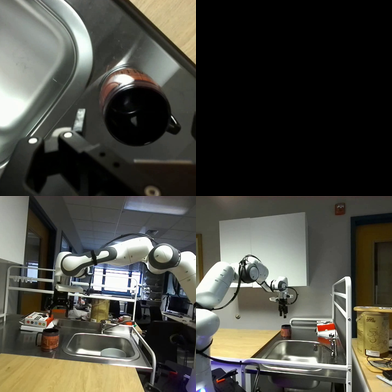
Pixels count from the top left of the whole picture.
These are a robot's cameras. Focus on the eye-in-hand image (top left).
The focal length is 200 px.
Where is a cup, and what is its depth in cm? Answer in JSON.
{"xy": [137, 108], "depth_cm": 27.6}
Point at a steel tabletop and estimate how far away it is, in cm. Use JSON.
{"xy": [188, 103], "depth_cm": 36.9}
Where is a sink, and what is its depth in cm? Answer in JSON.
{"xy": [25, 65], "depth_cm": 47.0}
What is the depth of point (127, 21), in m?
0.317
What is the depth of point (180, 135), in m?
0.390
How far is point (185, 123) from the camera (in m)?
0.382
